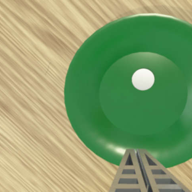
1. Between the coin at (143,79) and the plate at (154,111), what's the distance?
~3.4 cm
2. Between the surface at (86,10) and the surface at (88,86), what's the distance?
~7.0 cm
3. Between the surface at (79,115) and the surface at (128,59), what's the distance?
~7.2 cm
4. Between the surface at (63,182) and the surface at (51,173), what's the distance?
~1.9 cm
5. For this image, determine the depth of the plate at (154,111).
~22.8 cm
6. Is the surface at (77,105) nearer to the point the photo was taken from than the surface at (63,182)?
yes
7. Estimate depth: the coin at (143,79).
~21.9 cm
8. How far back from the lens is the surface at (86,10)?
~21.5 cm
